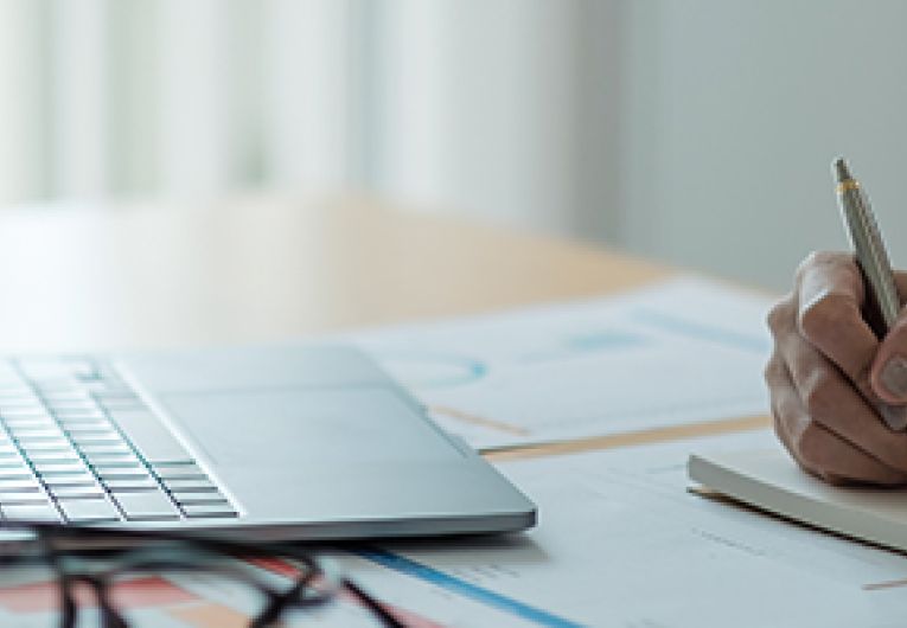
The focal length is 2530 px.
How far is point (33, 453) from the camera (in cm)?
93.6
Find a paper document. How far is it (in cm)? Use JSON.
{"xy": [587, 363], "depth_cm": 120.9}
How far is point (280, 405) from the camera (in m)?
1.033
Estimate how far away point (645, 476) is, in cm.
99.2
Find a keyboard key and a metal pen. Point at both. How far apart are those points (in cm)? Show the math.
Keyboard key: pixel (149, 436), depth ~ 97.1 cm
Metal pen: pixel (870, 264), depth ~ 94.2 cm
Difference across the image ~ 27.9 cm
Depth difference = 97.1 - 94.2 = 2.9 cm
Straight-line distance = sqrt(difference across the image**2 + depth difference**2) = sqrt(27.9**2 + 2.9**2) = 28.1 cm
